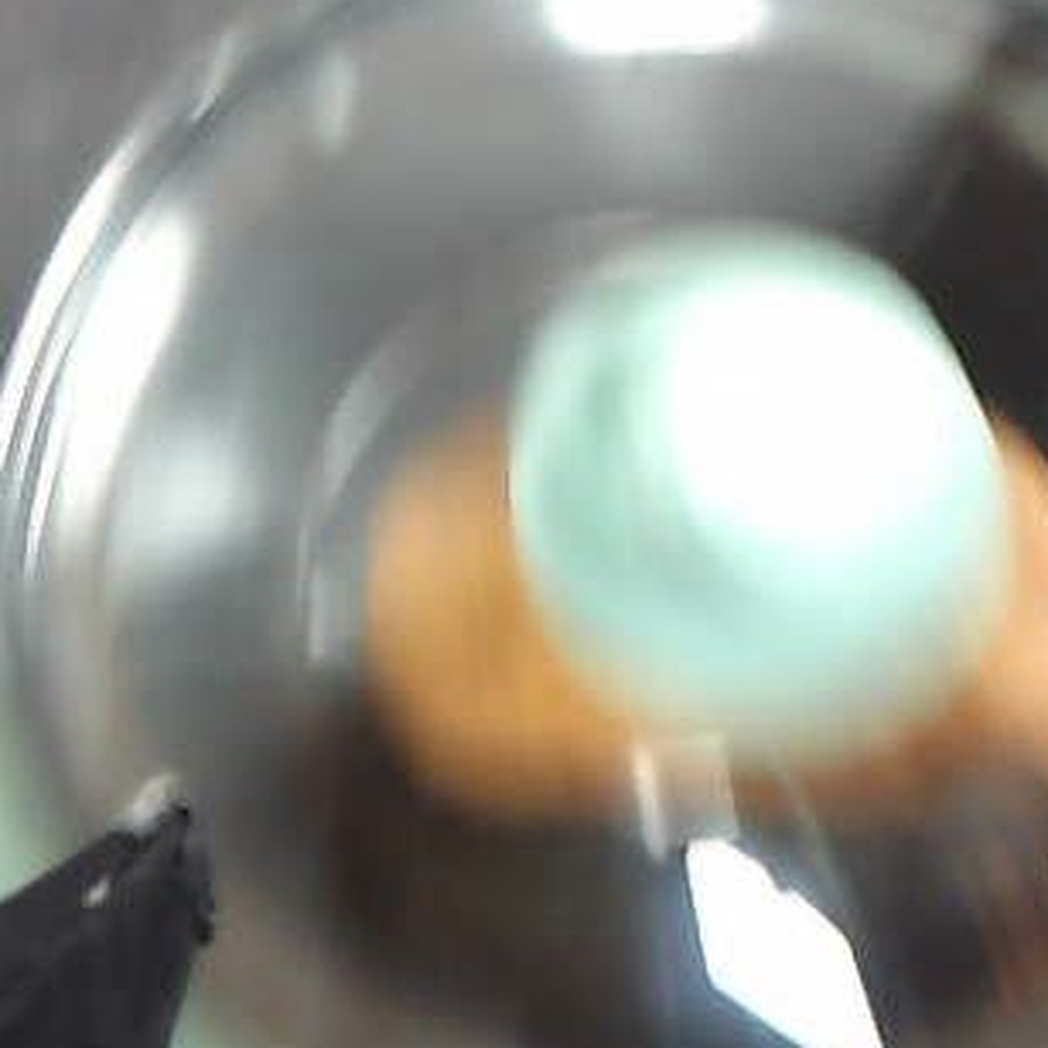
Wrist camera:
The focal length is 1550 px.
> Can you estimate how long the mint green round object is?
70mm
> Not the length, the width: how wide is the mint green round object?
45mm
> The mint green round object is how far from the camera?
131mm
